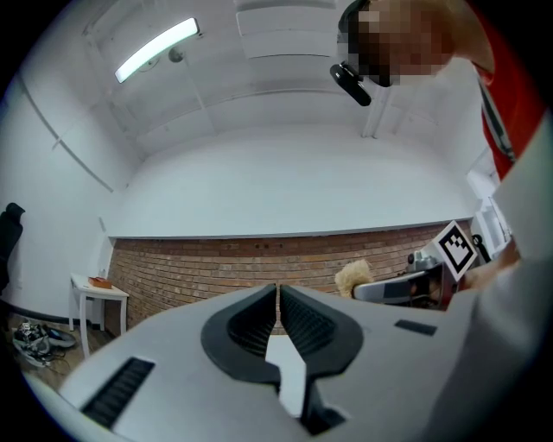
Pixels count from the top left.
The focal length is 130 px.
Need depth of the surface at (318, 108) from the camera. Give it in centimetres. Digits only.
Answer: 147.7
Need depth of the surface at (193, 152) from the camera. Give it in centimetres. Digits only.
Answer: 158.0
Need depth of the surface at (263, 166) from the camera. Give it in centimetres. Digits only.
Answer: 128.5
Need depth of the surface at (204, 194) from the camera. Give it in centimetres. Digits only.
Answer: 118.3
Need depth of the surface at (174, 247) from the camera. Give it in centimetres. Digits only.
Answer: 111.1
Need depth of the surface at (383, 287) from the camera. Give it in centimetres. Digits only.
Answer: 13.4
